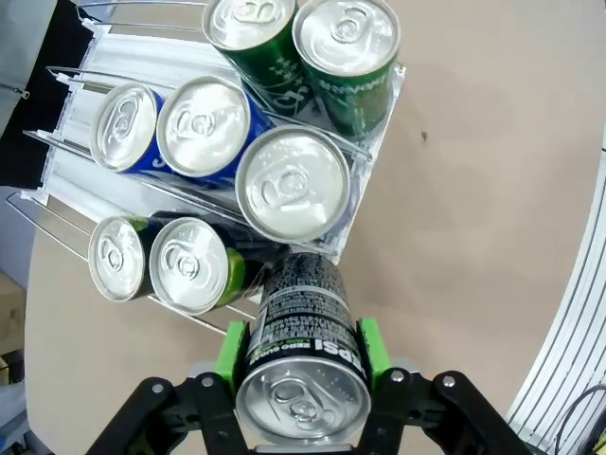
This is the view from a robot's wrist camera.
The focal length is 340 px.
Query: Please verify whether the lens is less than 100 millimetres from pixel (67, 59).
Result: No.
Query: closer one? pixel (333, 333) / pixel (39, 339)
Result: Pixel (333, 333).
Query: Is it the black beverage can @ (301, 332) or pixel (454, 157) that's closer to the camera?
Result: The black beverage can @ (301, 332).
Query: how much deeper in the frame is pixel (127, 62) than pixel (381, 385)
I need it in millimeters. A rough figure will do. Write numbers in words.
Result: Two hundred eighteen millimetres.
Query: Pixel (485, 124) — depth (millimeters)? A rough figure will do. Write numbers in words.
Result: Two hundred sixty-five millimetres.
Query: Estimate the real-world distance between pixel (333, 333) and the black beverage can @ (301, 332). I need it in millimeters. A rough figure will do. Write numbers in words.
Result: Twelve millimetres.
Query: How far is pixel (39, 339) to pixel (67, 59) (millimeters)? A rough figure will do. Write numbers in words.
Result: Three hundred seventy-five millimetres.
